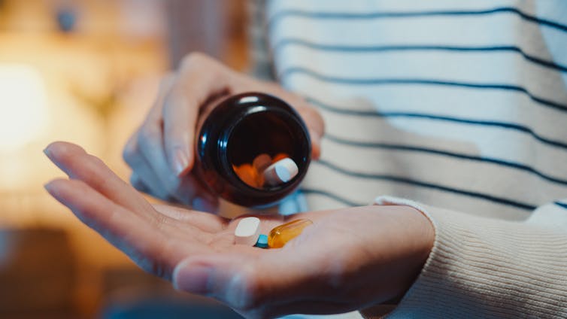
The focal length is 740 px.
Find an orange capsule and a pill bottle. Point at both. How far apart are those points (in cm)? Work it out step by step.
Orange capsule: pixel (286, 232), depth ≈ 33.6 cm
Pill bottle: pixel (249, 144), depth ≈ 38.0 cm
Gap across the image ≈ 4.5 cm
Depth gap = 38.0 − 33.6 = 4.4 cm
Straight-line distance = √(gap across the image² + depth gap²) = √(4.5² + 4.4²) = 6.3 cm
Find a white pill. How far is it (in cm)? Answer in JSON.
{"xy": [280, 171], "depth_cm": 35.2}
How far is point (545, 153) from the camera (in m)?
0.390
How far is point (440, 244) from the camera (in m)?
0.306
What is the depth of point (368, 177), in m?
0.436
